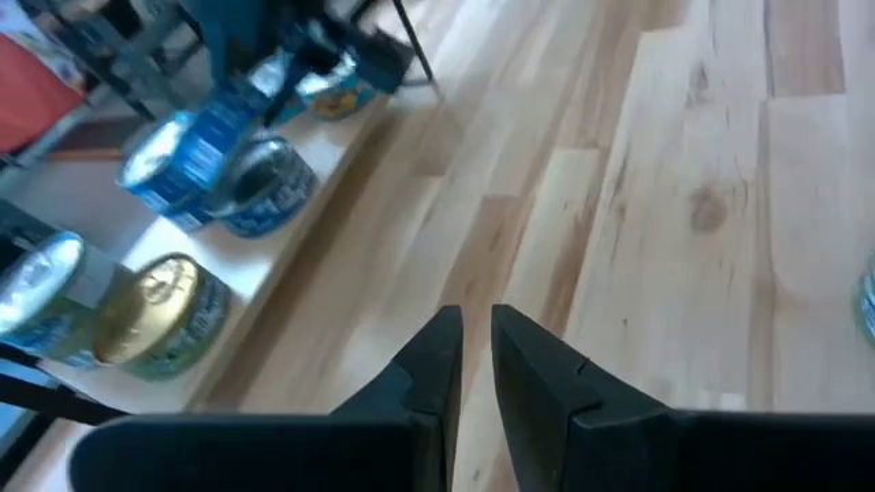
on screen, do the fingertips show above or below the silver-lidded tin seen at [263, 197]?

below

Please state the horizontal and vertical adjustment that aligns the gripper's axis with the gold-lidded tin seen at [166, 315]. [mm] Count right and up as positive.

-187, -80

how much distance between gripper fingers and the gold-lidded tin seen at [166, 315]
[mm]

256

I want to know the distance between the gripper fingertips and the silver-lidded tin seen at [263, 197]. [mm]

265

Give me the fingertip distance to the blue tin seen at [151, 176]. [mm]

345

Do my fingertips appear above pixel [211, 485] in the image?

yes

